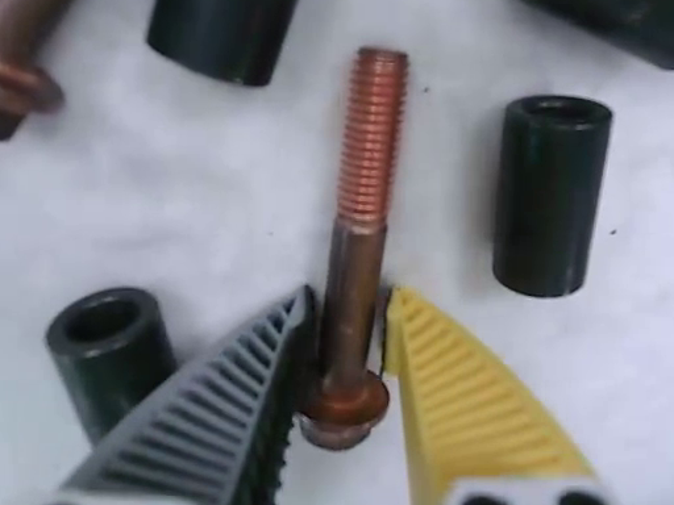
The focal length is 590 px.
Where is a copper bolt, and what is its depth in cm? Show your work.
Position in the image: (348, 399)
Endpoints: (339, 449), (396, 53)
Size in the image = √((396 - 339)² + (449 - 53)²) = 400 px
Real size ≈ 8.0 cm
Distance = focal length × real size / size in the image = 590 × 8.0 / 400 = 11.8 cm
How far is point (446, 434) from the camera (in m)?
0.092
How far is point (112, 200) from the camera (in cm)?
10.9
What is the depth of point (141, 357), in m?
0.108
